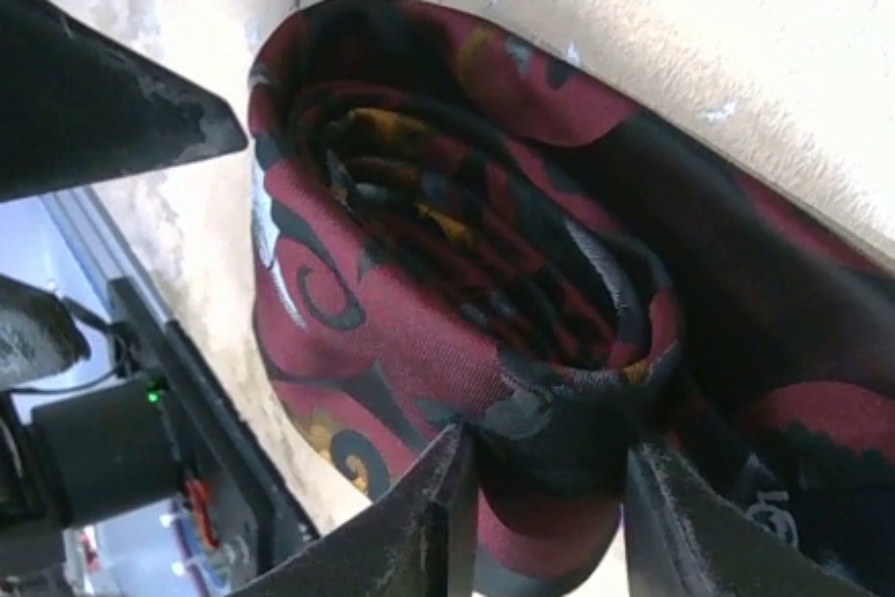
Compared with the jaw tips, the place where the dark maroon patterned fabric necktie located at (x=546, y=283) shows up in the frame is higher.
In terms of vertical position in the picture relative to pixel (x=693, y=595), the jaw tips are further up.
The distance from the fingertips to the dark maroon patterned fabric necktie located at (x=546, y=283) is 2.9cm.
